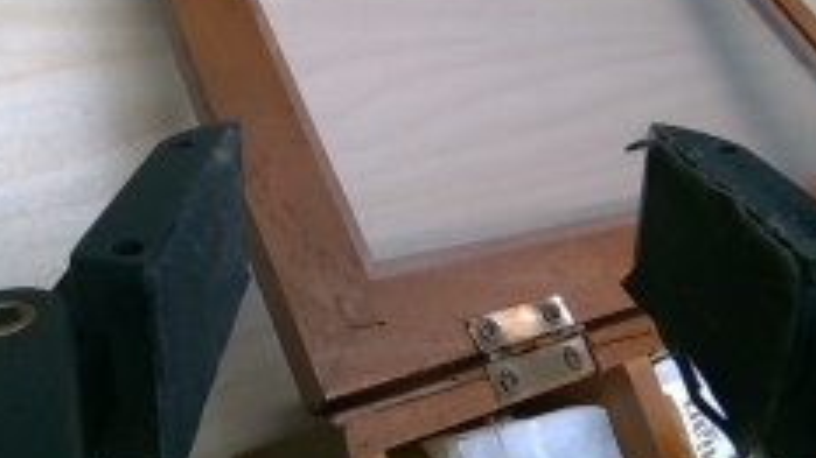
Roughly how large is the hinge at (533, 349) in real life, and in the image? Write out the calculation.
Real size: about 1.6 cm
Opposite edges: (517, 305), (549, 390)
Apparent size = sqrt((549 - 517)^2 + (390 - 305)^2) = 91 px
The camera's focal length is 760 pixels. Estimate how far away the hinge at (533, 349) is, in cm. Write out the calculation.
Depth = focal length * real size / apparent size = 760 * 1.6 / 91 = 13.4 cm
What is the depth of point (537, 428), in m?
0.140
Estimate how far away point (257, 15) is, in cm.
16.6
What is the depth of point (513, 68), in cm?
24.9
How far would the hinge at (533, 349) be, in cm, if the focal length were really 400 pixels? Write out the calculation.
Depth = focal length * real size / apparent size = 400 * 1.6 / 91 = 7.0 cm
